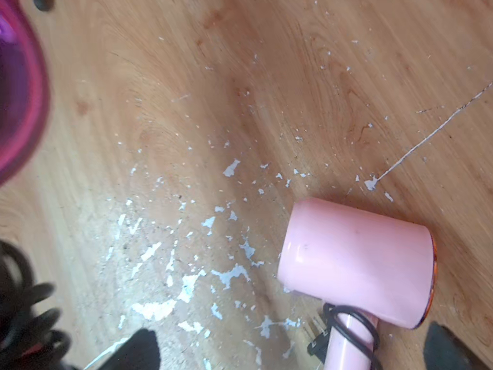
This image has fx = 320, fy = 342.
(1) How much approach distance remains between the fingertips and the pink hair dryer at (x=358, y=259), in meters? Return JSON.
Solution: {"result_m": 0.119}
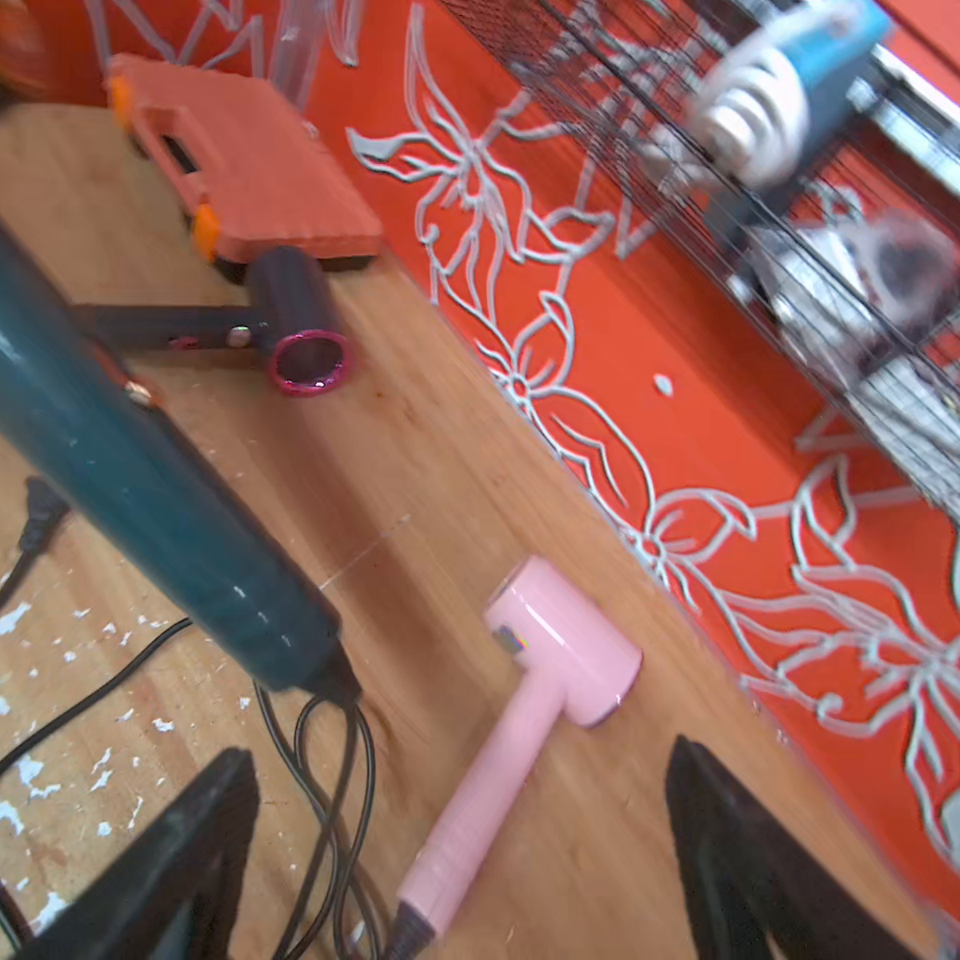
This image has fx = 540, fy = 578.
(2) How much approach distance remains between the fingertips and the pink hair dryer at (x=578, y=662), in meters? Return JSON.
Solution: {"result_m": 0.234}
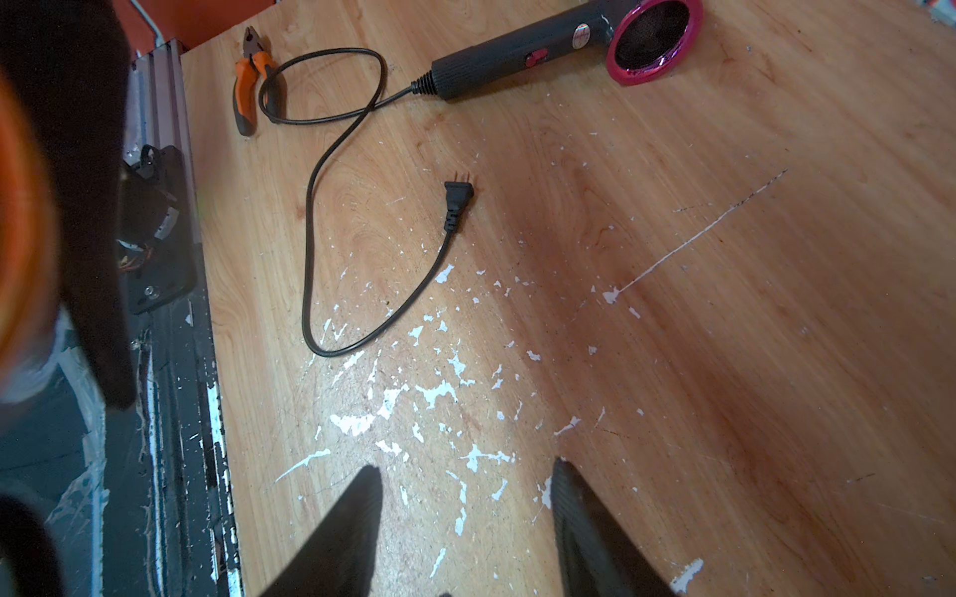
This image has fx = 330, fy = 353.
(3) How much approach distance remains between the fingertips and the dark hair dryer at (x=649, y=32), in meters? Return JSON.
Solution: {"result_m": 0.306}
